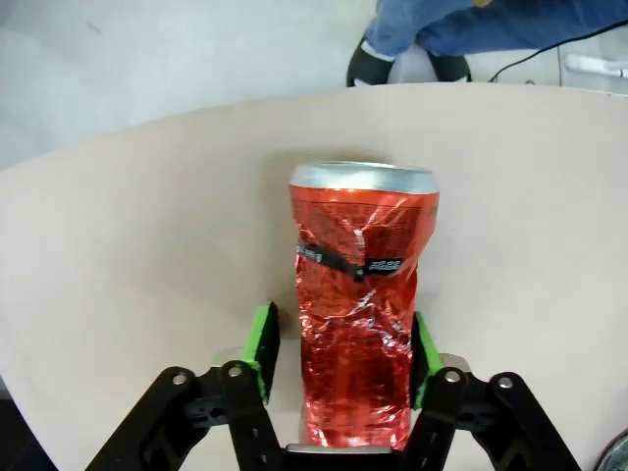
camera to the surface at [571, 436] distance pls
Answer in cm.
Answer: Around 20.7 cm.
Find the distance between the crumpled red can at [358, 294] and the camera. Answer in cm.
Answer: About 11.0 cm from the camera.
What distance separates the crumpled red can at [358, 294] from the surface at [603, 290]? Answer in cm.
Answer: About 18.3 cm.
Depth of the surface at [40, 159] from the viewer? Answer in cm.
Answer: Looks like 13.5 cm.
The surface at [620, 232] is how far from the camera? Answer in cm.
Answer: It's 16.4 cm away.
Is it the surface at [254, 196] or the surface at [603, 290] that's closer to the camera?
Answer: That's the surface at [254, 196].
